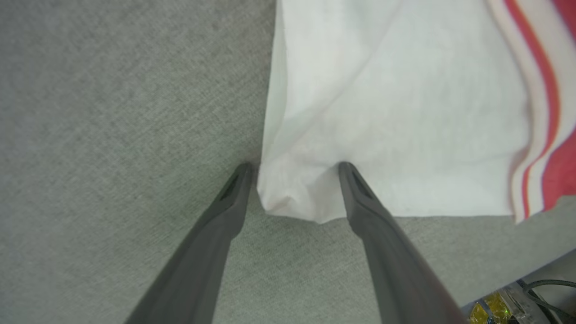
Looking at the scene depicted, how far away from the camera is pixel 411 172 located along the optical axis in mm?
102

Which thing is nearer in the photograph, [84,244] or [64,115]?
[64,115]

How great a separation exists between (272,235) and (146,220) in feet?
0.190

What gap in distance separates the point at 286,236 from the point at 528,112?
122 millimetres

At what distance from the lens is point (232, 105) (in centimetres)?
8.3

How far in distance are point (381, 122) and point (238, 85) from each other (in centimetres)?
6.0

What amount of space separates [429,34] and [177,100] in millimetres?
97

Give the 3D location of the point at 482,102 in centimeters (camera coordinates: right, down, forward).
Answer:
(8.2, -2.2, 9.0)

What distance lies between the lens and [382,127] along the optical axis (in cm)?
9.3

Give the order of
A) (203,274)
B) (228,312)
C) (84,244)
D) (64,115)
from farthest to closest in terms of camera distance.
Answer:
(228,312) > (84,244) > (64,115) > (203,274)

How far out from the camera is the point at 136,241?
0.337 feet

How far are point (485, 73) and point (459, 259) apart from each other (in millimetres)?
102

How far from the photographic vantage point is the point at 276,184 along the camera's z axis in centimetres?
9.7

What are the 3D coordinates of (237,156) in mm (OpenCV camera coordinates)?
(-21, 1, 91)

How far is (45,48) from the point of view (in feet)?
0.238

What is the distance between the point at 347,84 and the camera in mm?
85

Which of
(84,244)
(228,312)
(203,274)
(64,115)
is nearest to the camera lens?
(203,274)

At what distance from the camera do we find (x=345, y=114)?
3.54 inches

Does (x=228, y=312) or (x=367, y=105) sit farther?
(x=228, y=312)

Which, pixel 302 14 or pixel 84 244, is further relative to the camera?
pixel 84 244

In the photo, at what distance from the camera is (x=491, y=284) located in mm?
131

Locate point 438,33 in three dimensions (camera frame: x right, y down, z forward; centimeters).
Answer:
(5.6, -4.5, 7.9)

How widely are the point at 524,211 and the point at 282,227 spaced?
127mm
